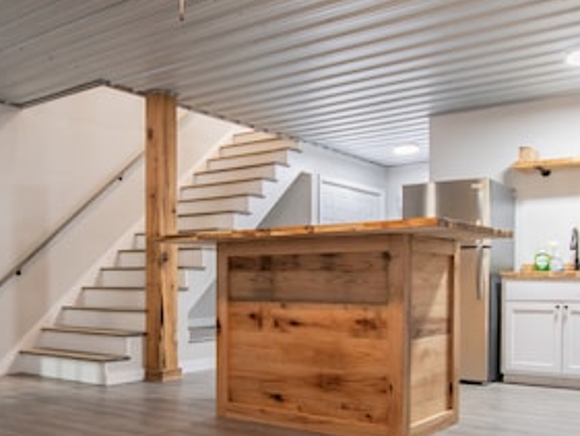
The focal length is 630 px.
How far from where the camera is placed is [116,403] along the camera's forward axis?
13.7ft

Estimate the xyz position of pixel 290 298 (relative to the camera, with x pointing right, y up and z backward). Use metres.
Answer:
(0.00, -0.47, -3.58)

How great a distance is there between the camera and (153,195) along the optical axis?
220 inches

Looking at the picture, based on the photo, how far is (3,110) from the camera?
5.93 m

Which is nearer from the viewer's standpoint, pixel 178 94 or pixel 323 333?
pixel 323 333

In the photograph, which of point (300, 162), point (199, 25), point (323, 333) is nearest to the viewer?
point (323, 333)

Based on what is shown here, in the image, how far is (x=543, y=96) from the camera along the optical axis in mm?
5813

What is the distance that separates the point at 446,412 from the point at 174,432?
1566 mm

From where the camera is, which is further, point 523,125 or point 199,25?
point 523,125

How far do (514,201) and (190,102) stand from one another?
10.5ft

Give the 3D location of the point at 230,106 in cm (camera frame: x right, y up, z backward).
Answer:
(-59, 106, -633)

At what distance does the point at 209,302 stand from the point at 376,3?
4602mm

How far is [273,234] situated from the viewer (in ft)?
11.2

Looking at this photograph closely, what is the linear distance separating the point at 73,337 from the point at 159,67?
8.28ft

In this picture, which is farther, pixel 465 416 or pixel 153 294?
pixel 153 294

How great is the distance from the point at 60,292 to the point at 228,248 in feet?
10.2

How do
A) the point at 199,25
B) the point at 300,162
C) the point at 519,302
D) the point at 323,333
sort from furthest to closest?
1. the point at 300,162
2. the point at 519,302
3. the point at 199,25
4. the point at 323,333

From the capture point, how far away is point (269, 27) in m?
4.42

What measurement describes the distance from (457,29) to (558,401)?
265cm

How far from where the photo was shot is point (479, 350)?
205 inches

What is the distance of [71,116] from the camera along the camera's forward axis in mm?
6511

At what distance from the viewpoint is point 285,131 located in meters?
7.44

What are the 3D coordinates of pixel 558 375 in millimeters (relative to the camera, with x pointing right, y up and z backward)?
(2146, -1265, -4932)
